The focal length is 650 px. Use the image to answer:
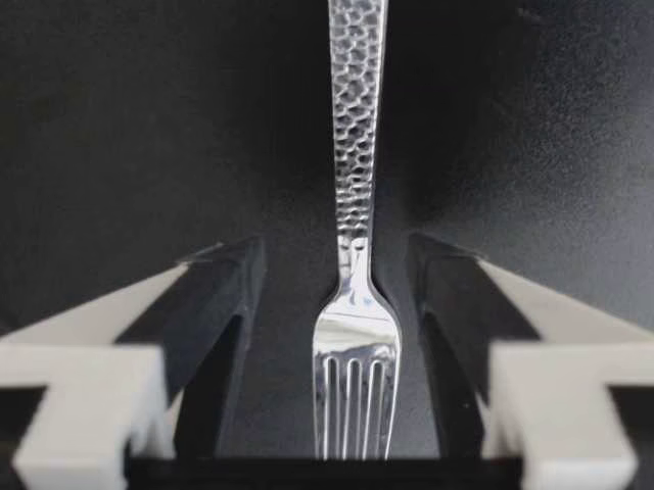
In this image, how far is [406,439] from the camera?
0.655 feet

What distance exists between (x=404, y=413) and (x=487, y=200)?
0.236 ft

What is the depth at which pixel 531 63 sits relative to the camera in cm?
14.1

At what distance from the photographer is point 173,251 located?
18.4 centimetres

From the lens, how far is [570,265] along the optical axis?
16.5 cm

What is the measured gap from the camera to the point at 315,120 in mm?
156

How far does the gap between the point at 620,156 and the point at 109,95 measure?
0.124 m

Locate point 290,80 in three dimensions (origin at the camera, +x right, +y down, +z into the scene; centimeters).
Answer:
(-0.8, -4.1, 15.2)

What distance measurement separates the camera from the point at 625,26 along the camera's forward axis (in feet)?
0.441

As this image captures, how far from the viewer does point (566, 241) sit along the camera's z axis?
0.530 ft

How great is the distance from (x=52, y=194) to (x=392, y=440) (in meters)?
0.124

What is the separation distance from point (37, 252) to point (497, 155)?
13.5 centimetres

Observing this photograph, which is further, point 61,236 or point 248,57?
point 61,236

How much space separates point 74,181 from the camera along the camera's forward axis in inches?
7.07

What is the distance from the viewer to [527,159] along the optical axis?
0.153 meters

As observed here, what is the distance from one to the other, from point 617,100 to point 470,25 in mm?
36

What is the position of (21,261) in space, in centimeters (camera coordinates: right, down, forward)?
(-9.2, 0.2, 19.8)

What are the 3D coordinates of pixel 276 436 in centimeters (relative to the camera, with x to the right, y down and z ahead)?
(-1.6, 6.0, 21.3)

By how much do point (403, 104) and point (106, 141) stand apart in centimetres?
7.8
